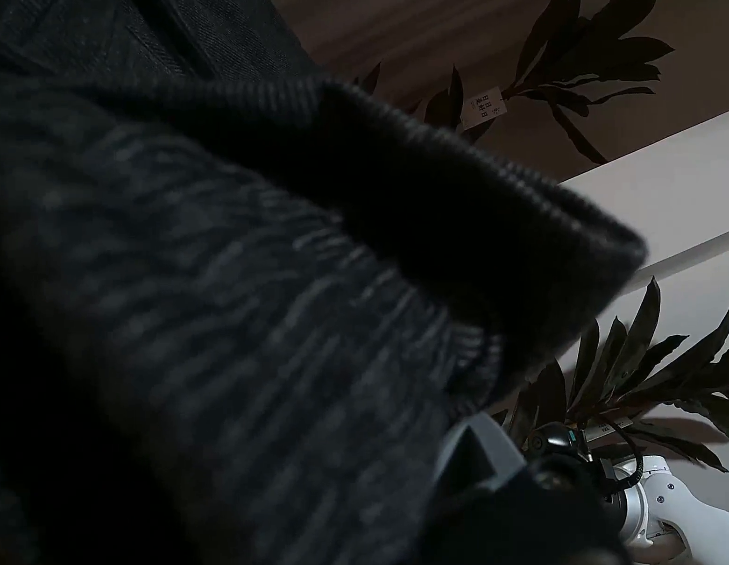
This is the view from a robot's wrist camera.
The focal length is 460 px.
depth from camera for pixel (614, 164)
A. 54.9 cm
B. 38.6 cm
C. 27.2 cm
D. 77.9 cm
D.
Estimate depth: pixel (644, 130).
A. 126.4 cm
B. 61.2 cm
A.
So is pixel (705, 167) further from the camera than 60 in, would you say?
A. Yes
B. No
B.
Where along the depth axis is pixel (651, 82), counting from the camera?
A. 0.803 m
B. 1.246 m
B.
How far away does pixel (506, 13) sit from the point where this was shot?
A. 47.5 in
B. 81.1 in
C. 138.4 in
A.
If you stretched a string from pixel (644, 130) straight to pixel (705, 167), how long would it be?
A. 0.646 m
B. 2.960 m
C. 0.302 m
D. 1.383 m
A.
